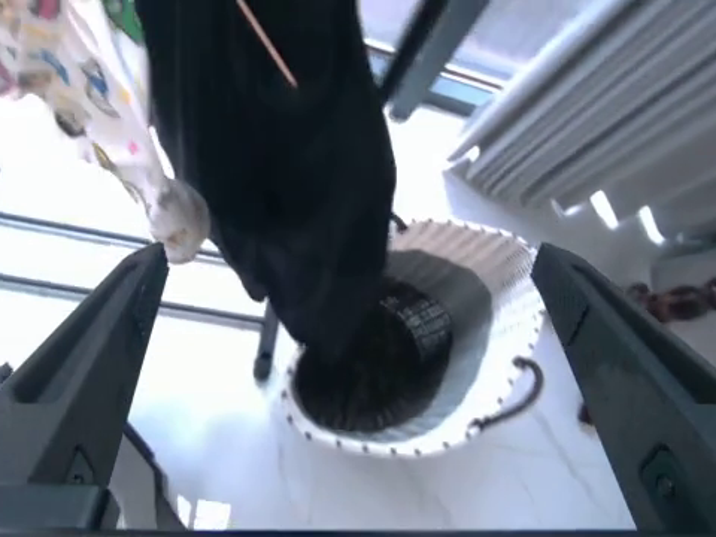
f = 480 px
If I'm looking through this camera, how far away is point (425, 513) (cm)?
about 114.4 centimetres
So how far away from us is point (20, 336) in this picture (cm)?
about 103.1 centimetres
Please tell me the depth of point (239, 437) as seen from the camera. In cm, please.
about 108.3 centimetres
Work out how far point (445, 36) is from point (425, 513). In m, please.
about 1.154 metres
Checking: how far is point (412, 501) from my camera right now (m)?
about 1.145 metres
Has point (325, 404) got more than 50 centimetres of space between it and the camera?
yes
